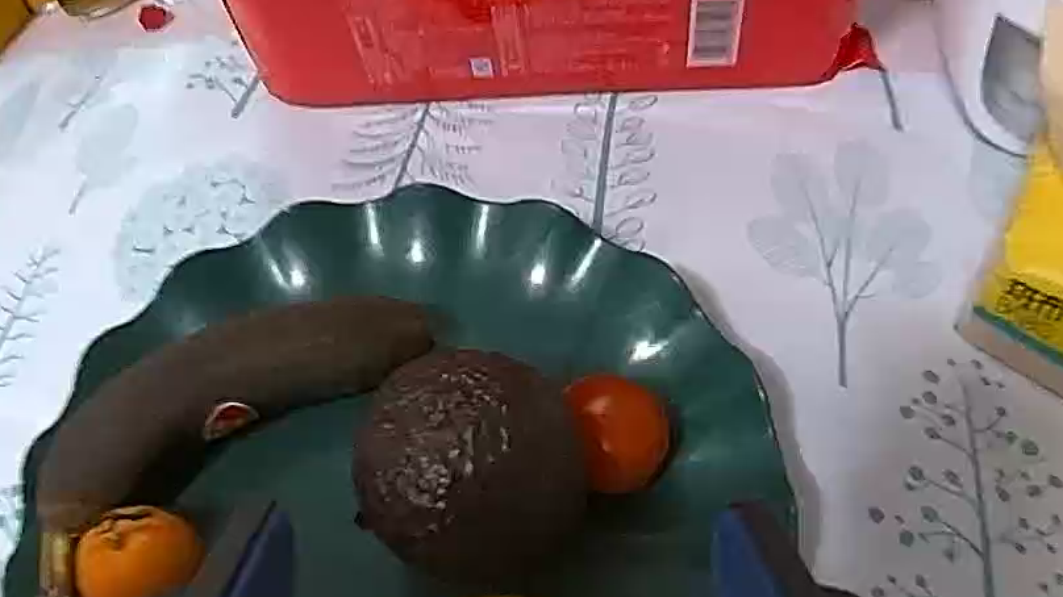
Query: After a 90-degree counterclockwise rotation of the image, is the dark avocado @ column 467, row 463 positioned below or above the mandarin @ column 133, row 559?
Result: Above.
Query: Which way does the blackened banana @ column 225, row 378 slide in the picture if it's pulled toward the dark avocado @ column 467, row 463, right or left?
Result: Right.
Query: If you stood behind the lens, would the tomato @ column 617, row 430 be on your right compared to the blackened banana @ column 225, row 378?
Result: Yes.
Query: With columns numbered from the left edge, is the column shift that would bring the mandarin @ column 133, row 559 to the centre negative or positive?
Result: Positive.
